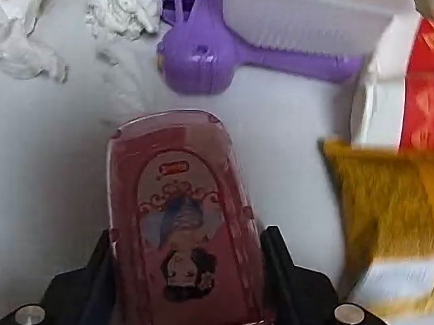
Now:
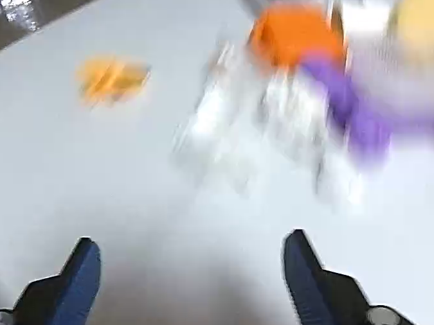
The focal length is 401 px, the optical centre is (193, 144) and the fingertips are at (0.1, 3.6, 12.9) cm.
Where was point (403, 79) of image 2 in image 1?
out of view
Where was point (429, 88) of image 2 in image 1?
[337, 0]
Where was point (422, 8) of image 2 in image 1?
out of view
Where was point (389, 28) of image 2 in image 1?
out of view
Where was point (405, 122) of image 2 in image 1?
[279, 48]
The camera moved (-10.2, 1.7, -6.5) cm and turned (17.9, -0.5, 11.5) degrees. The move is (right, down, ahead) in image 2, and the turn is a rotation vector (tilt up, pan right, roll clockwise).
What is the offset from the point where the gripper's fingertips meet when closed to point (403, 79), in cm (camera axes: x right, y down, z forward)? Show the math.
In image 1: out of view, so can't triangulate
Depth ≈ 24.5 cm
Right of the camera ≈ 14.4 cm
Down from the camera ≈ -4.4 cm
Offset = (right, down, depth) - fingertips = (14.4, -4.4, 24.5) - (0.1, 3.6, 12.9) = (14.3, -8.0, 11.6) cm
Would the fingertips close on that exact spot? no
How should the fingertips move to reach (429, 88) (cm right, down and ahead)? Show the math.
In image 1: (337, 0)
Lens distortion: too large to triangulate
Depth ≈ 23.5 cm
Right of the camera ≈ 16.0 cm
Down from the camera ≈ -3.8 cm
Offset = (right, down, depth) - fingertips = (16.0, -3.8, 23.5) - (0.1, 3.6, 12.9) = (15.9, -7.4, 10.6) cm
Would the fingertips close on that exact spot? no
